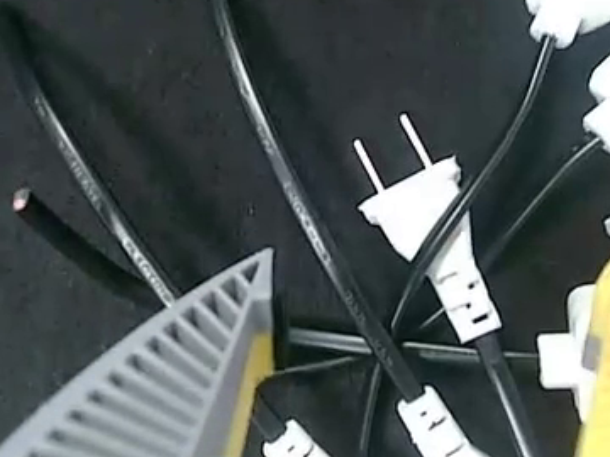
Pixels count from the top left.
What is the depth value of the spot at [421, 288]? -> 185 millimeters
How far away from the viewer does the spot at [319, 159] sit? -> 188 millimeters
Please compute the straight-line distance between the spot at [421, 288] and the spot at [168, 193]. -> 65 millimeters
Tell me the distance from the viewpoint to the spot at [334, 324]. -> 188 millimeters
